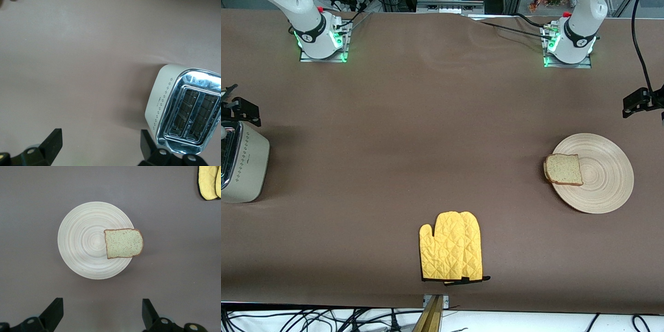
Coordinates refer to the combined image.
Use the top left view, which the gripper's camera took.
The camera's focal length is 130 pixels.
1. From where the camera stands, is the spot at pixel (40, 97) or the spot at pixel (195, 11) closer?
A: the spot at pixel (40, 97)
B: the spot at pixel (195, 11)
B
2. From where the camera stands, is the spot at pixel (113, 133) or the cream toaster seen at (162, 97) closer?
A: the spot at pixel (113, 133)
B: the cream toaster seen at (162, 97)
B
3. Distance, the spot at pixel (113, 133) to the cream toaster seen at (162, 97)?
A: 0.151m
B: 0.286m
B
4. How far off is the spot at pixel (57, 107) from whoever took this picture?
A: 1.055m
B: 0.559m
B
